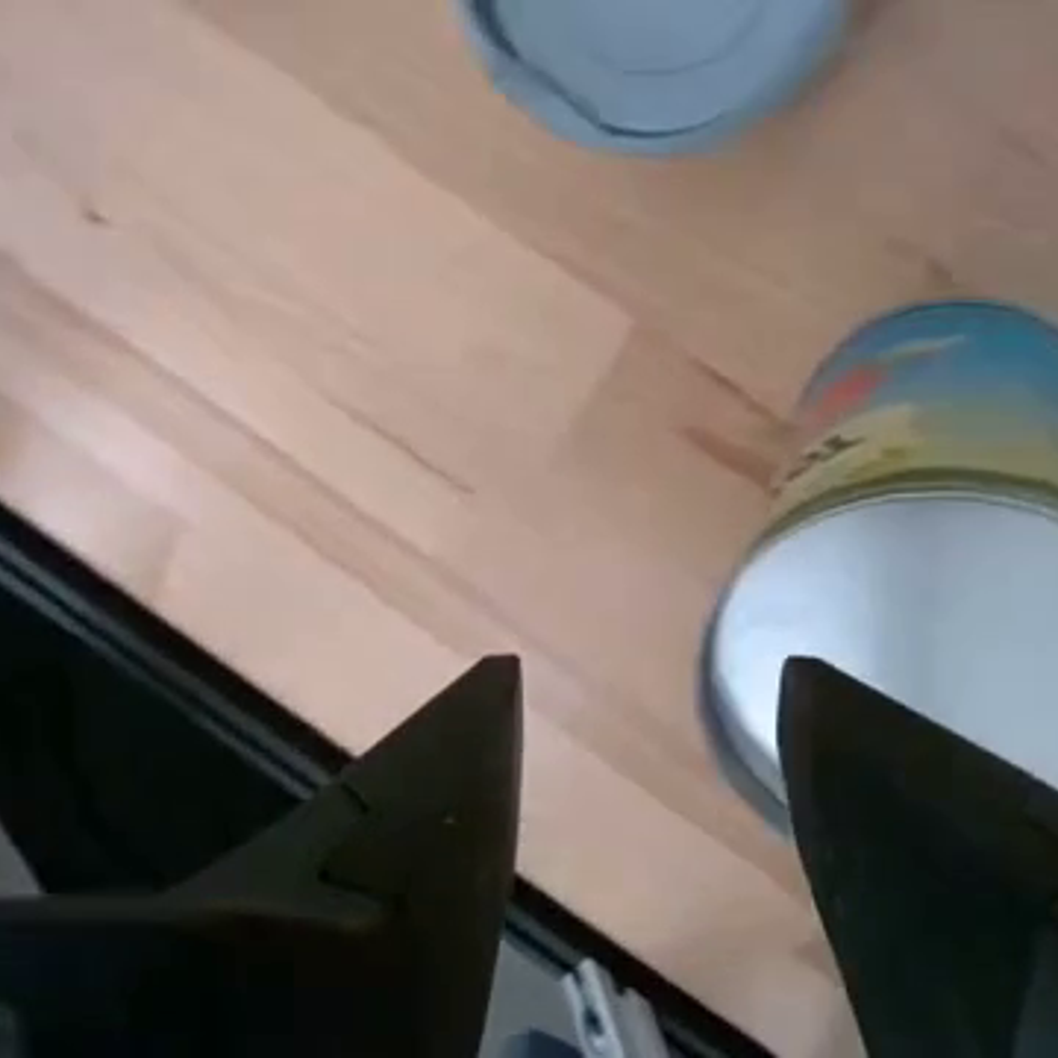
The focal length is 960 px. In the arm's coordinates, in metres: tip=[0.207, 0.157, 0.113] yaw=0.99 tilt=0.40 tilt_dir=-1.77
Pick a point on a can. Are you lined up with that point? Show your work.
Can: at (944, 571)
Going straight down, the gripper lands at: (721, 580)
Error right in the picture ≈ 0.028 m
Error up in the picture ≈ 0.006 m
Picture right, in the arm's axes = (cos(yaw), sin(yaw)) = (cos(0.99), sin(0.99)) = (0.549, 0.836)
Picture up, in the arm's axes = (-sin(yaw), cos(yaw)) = (-0.836, 0.549)
Move = error right * picture right + error up * picture up = 0.028 * (0.549, 0.836) + 0.006 * (-0.836, 0.549) = (0.010, 0.027) m
Goal = tip + move = (0.207, 0.157) + (0.010, 0.027) = (0.217, 0.184) m
Length of the move = sqrt(0.010^2 + 0.027^2) = 0.029 m
Lined up (within 0.02 m)? 0.029 >= 0.02, so no
